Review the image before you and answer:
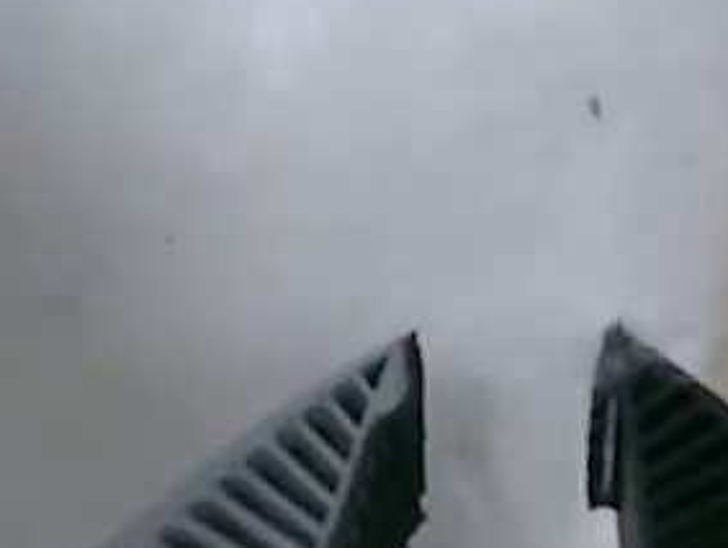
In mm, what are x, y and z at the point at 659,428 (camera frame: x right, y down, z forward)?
(28, 15, 109)

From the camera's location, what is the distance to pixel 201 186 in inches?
5.08

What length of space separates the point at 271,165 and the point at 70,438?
0.046 metres

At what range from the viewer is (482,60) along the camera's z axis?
11.7 cm

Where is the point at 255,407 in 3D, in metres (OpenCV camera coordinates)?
(-0.013, 0.016, 0.142)

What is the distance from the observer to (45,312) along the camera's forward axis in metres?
0.140

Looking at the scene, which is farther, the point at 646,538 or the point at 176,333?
the point at 176,333

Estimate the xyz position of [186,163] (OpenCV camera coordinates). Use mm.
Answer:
(-19, -12, 128)

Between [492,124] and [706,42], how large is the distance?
0.023 m

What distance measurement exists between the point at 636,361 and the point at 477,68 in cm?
3.5

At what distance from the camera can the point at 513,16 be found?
0.114 metres

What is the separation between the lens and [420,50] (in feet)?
0.385

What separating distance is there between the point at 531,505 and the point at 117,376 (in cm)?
5.2

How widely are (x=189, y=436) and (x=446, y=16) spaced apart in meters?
0.061

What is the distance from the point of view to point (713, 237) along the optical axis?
0.122 meters

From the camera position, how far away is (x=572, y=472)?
5.48 inches

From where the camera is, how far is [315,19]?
4.63 inches

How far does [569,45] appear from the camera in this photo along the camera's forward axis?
115 millimetres

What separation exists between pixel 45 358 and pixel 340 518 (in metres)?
0.055
